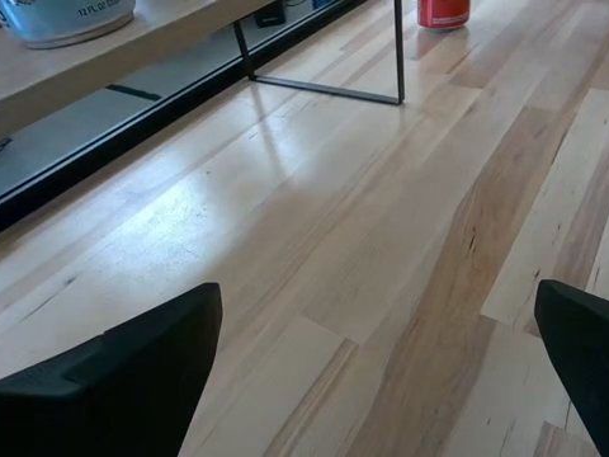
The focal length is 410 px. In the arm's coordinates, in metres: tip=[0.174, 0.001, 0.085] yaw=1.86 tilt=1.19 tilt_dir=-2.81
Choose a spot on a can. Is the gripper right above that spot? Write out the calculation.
Can: pixel (50, 24)
Spot straight below the gripper: (392, 450)
Gap right in the image ≈ -0.127 m
Gap up in the image ≈ 0.115 m
Image right, in the arm's axes = (cos(yaw), sin(yaw)) = (cos(1.86), sin(1.86)) = (-0.285, 0.958)
Image up, in the arm's axes = (-sin(yaw), cos(yaw)) = (-0.958, -0.285)
Move = gap right × image right + gap up × image up = -0.127 × (-0.285, 0.958) + 0.115 × (-0.958, -0.285) = (-0.074, -0.154) m
Target = tip + move = (0.174, 0.001) + (-0.074, -0.154) = (0.100, -0.153) m
Distance to move = √((-0.074)² + (-0.154)²) = 0.171 m
Lined up (within 0.02 m)? 0.171 ≥ 0.02, so no
